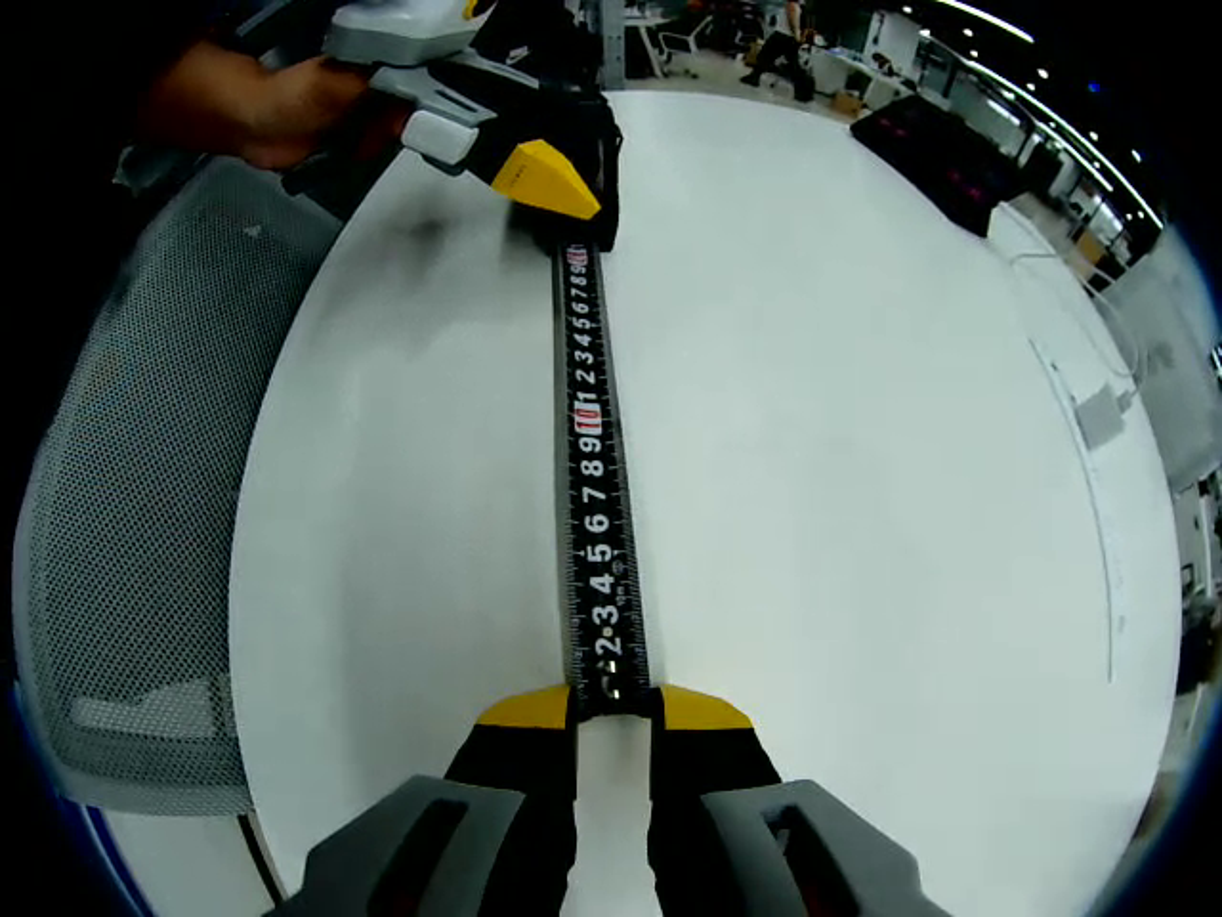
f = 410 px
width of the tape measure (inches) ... 0.8
